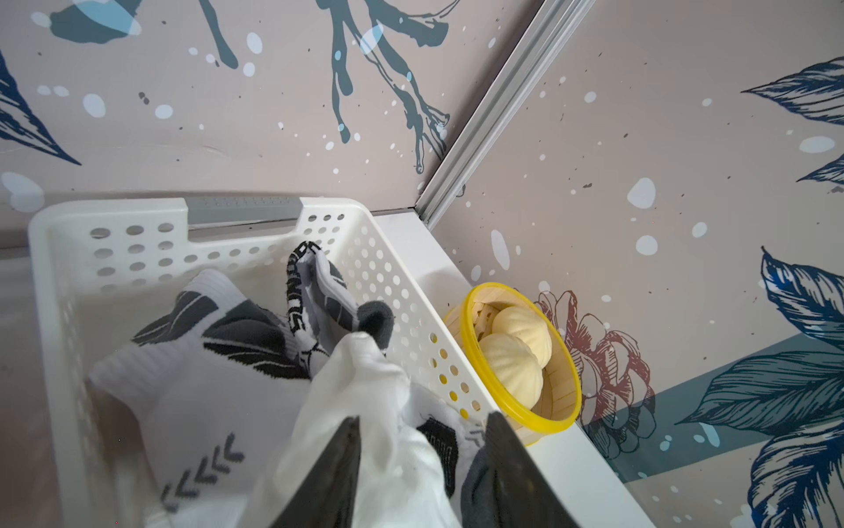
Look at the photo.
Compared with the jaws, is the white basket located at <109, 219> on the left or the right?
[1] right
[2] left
2

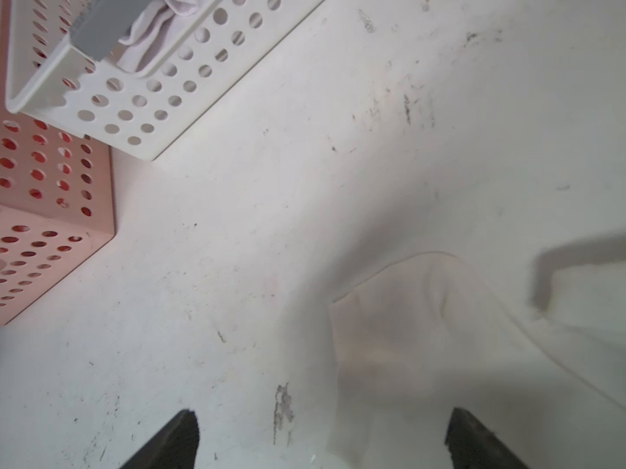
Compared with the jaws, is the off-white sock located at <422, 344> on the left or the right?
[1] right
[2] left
1

